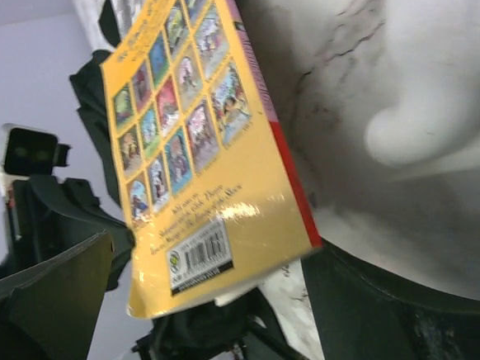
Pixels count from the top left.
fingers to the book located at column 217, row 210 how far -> 21 millimetres
